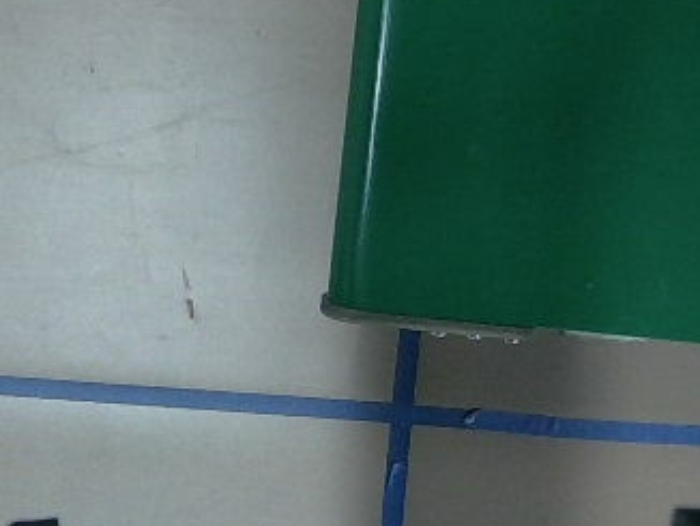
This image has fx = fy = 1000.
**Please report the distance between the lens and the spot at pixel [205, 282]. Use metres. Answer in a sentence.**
It's 0.459m away.

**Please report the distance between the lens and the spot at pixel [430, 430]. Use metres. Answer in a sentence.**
It's 0.481m away.

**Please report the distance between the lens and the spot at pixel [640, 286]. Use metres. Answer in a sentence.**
It's 0.386m away.

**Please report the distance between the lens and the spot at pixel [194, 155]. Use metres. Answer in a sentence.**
It's 0.442m away.

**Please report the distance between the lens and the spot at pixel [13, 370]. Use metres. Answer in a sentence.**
It's 0.467m away.

